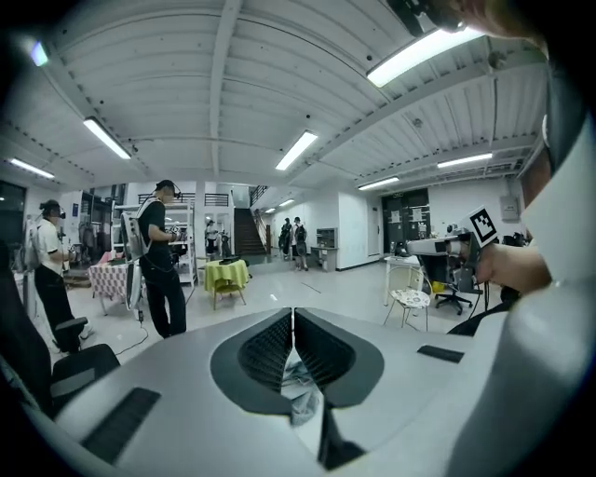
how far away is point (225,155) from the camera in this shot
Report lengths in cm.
259.7 centimetres

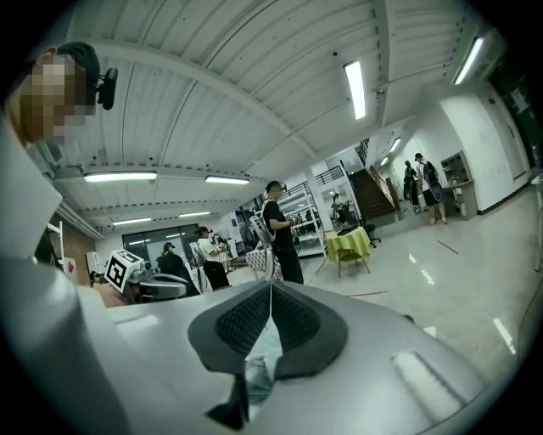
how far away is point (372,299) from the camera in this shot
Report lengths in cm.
110.4 centimetres

